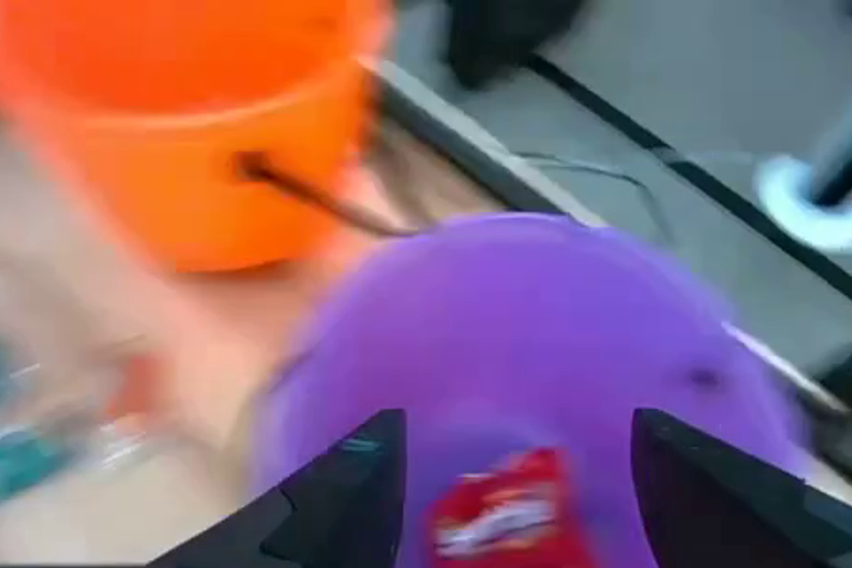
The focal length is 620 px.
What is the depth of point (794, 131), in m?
1.787
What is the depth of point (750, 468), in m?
0.082
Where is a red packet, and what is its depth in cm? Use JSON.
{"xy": [506, 540], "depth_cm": 28.5}
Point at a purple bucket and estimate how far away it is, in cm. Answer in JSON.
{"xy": [519, 328], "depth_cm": 28.2}
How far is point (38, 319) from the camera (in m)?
0.330
